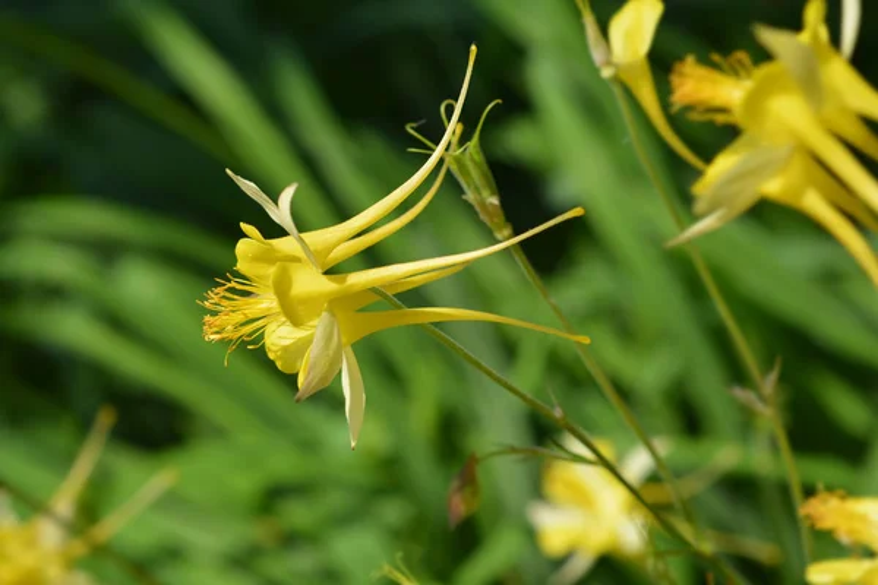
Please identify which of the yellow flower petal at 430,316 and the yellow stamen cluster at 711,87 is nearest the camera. The yellow flower petal is nearer the lens.
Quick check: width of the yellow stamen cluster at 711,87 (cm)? The yellow stamen cluster at 711,87: about 1.2 cm.
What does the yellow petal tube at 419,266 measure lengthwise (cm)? 4.3 cm.
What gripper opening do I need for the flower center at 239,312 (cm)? Approximately 1.3 cm.
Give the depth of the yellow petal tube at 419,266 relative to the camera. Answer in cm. That's 28.1 cm.
